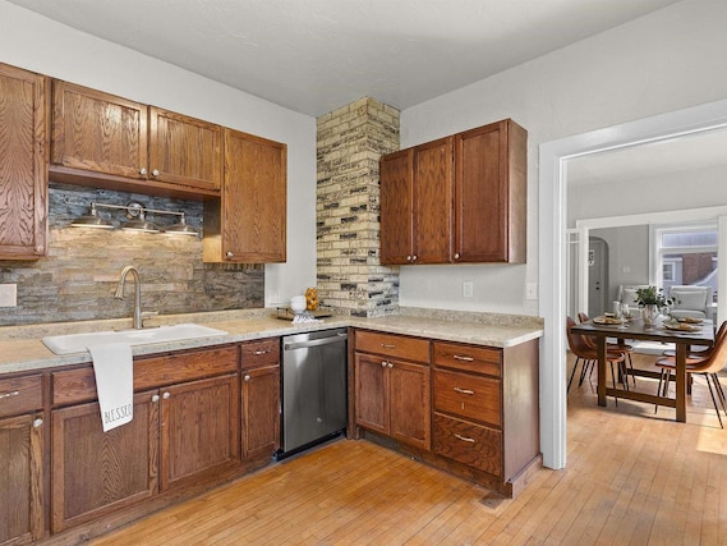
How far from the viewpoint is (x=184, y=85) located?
9.24 ft

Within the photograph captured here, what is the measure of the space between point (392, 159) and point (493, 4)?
1258 mm

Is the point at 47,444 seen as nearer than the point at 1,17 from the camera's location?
Yes

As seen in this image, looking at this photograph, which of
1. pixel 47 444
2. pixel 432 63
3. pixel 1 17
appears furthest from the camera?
pixel 432 63

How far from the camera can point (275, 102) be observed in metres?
3.38

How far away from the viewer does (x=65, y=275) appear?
231cm

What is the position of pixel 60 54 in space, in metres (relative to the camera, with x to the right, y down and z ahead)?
(-1.81, -1.31, 2.25)

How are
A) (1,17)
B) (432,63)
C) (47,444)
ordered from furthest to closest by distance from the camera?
(432,63) → (1,17) → (47,444)

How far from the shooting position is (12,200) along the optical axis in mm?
1907

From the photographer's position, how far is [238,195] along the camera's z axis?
2802mm

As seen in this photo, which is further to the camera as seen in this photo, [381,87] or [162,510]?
[381,87]

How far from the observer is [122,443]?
1.92 m

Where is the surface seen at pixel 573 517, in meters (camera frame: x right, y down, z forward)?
(1.11, 1.30, 2.12)

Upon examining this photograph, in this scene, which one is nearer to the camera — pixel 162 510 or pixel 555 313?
pixel 162 510

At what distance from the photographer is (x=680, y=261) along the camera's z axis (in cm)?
613

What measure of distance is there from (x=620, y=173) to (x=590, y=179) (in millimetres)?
452

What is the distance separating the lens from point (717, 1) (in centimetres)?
210

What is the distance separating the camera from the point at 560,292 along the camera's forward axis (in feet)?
8.69

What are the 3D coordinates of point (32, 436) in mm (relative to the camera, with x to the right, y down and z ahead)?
(-1465, 723, 1662)

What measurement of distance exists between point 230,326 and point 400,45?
7.26 feet

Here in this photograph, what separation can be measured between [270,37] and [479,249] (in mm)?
1934

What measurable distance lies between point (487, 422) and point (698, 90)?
2.15 m

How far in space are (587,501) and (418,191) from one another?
2.24 m
